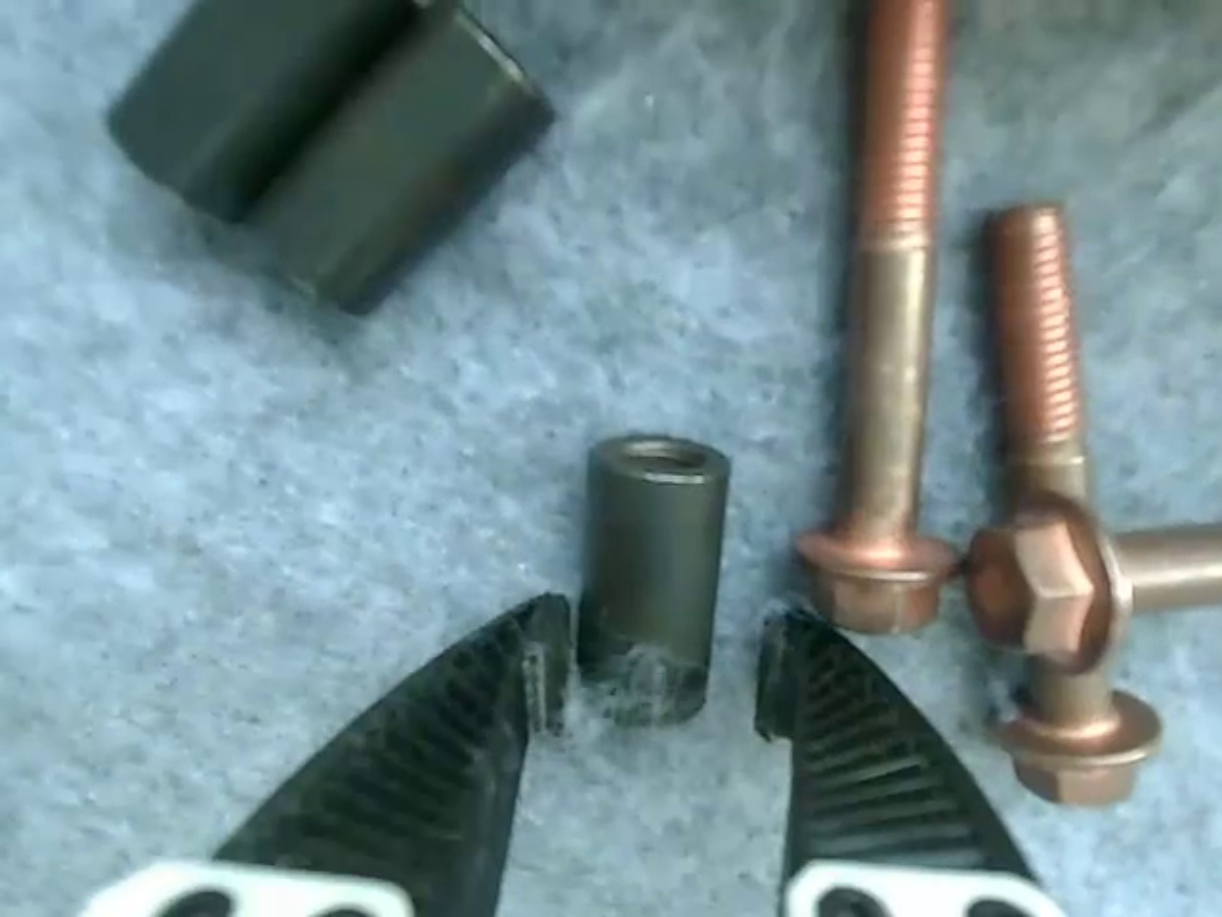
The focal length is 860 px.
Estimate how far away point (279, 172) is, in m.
0.11
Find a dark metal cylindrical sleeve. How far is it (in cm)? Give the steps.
Location: (655, 516)
Edges: (643, 724), (661, 437)
Size in pixels = √((661 - 643)² + (724 - 437)²) = 288 px
Real size ≈ 3.9 cm
Distance from the camera = focal length · real size / size in pixels = 860 · 3.9 / 288 = 11.6 cm
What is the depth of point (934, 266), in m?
0.11
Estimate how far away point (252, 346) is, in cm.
11.8
